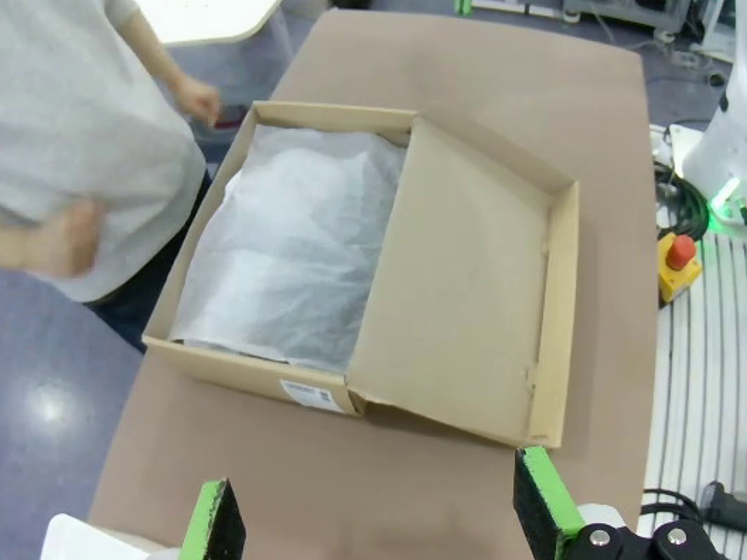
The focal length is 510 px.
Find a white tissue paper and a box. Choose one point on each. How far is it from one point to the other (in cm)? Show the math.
White tissue paper: at (286, 258), depth ≈ 53.4 cm
Box: at (466, 337), depth ≈ 51.4 cm
Gap in the image plane ≈ 20.5 cm
Depth gap = 53.4 − 51.4 = 2.0 cm
Total distance = √(gap in the image plane² + depth gap²) = √(20.5² + 2.0²) = 20.6 cm
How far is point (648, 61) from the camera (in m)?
1.93
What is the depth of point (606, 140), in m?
0.67
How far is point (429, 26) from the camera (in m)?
0.80
